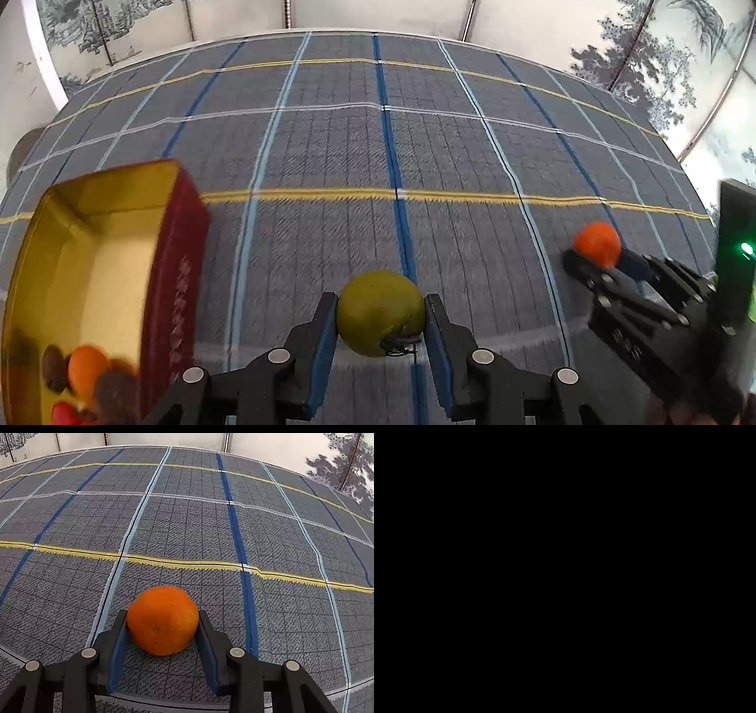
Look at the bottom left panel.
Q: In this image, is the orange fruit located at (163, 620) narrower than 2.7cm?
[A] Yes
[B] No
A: [B]
